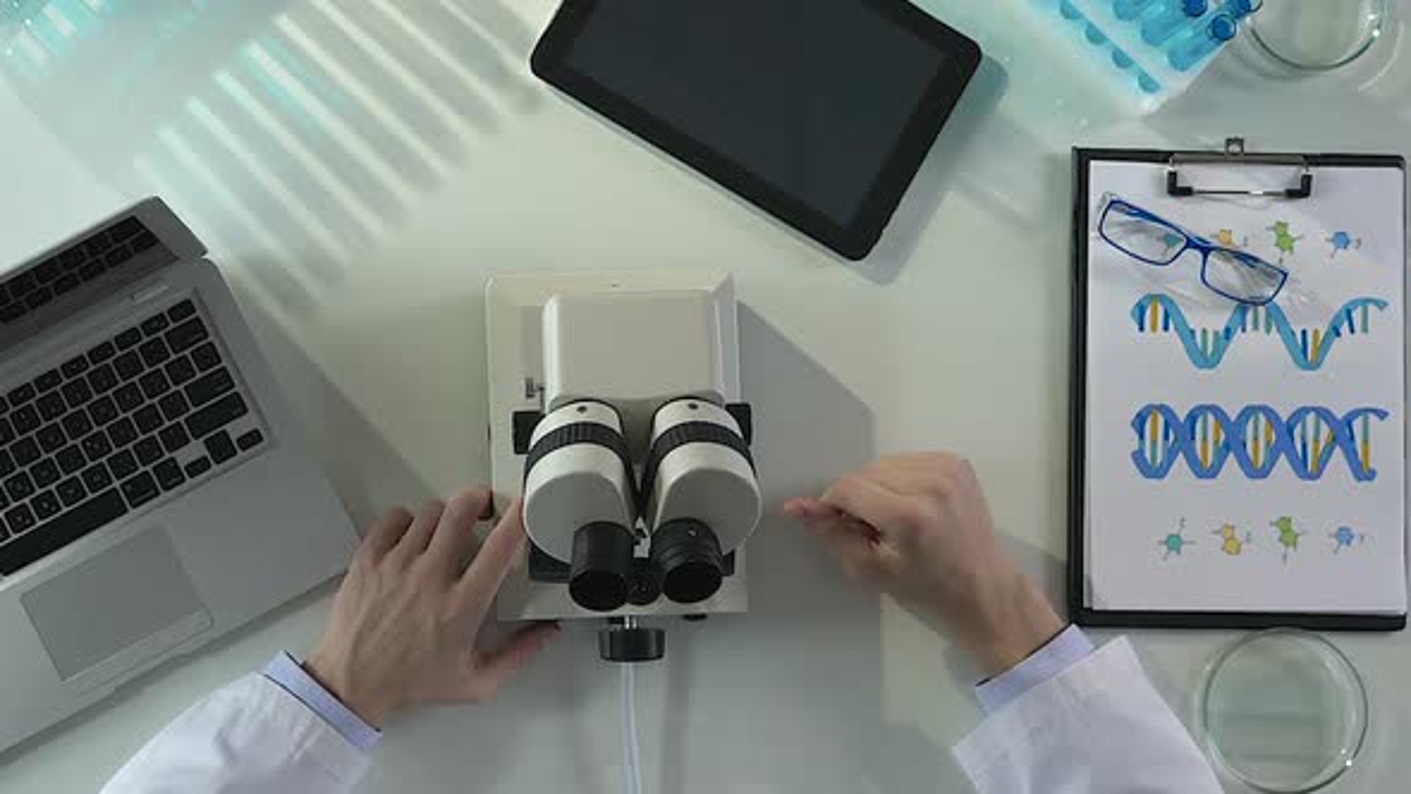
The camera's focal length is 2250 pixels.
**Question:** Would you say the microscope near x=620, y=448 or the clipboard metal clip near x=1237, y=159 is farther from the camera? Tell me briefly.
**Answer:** The clipboard metal clip.

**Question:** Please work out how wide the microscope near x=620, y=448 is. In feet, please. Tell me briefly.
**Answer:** I'd say 0.5 feet.

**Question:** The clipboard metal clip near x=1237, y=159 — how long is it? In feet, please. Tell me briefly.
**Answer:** It's about 0.3 feet long.

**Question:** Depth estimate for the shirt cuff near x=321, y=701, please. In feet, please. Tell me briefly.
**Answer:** 4.6 feet from the camera.

